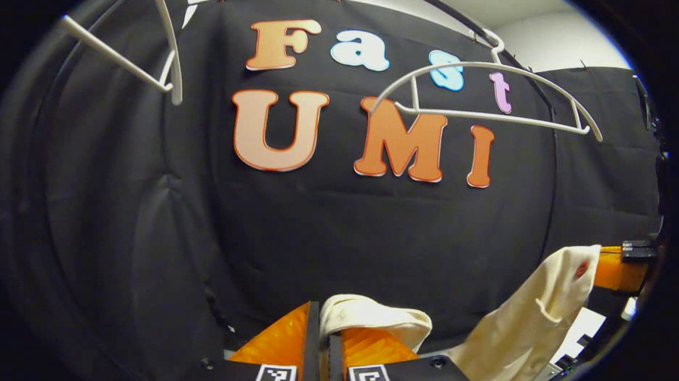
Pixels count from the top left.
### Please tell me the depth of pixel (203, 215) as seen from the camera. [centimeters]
About 73.8cm.

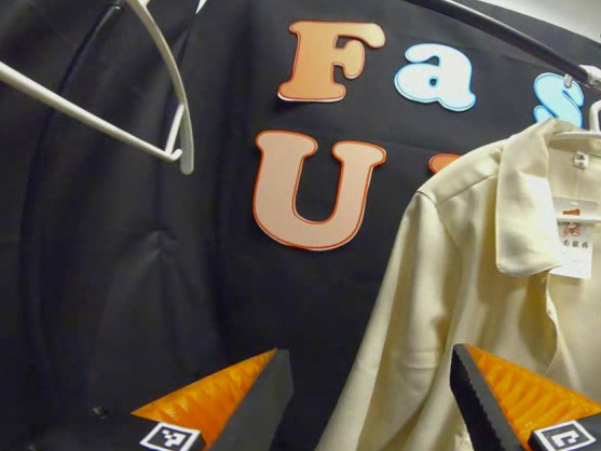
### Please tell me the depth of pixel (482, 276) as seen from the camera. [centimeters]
About 28.6cm.

